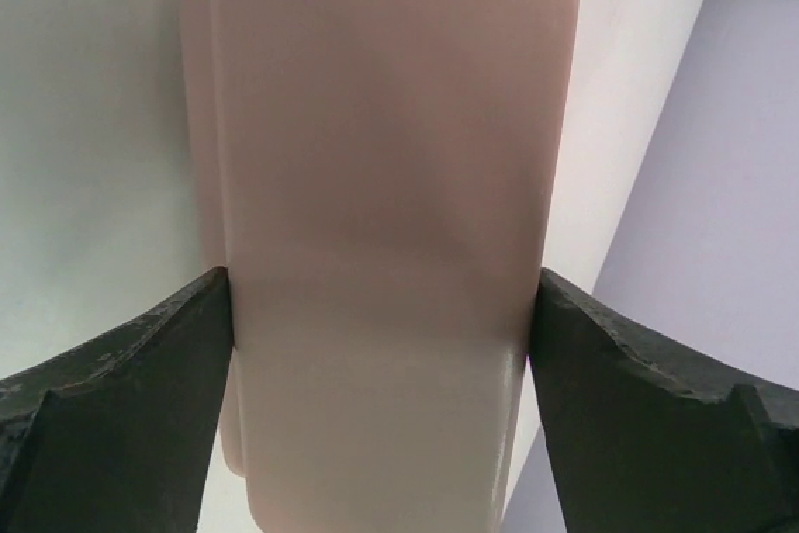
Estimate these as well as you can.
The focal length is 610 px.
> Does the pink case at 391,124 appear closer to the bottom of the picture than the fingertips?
No
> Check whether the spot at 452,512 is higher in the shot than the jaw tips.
No
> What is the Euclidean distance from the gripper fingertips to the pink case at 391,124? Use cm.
About 5cm
